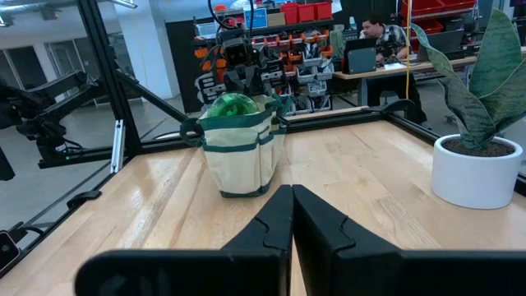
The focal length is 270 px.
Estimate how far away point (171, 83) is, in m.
5.033
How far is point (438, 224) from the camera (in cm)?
33.7
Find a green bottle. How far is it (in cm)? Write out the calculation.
Location: (233, 104)
Endpoints: (212, 105), (254, 102)
Apparent size = sqrt((254 - 212)^2 + (105 - 102)^2) = 42 px
Physical size: about 7.1 cm
Depth = focal length * physical size / apparent size = 270 * 7.1 / 42 = 45.6 cm
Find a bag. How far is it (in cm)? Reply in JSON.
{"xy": [240, 143], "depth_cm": 41.7}
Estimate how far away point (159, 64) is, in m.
4.947
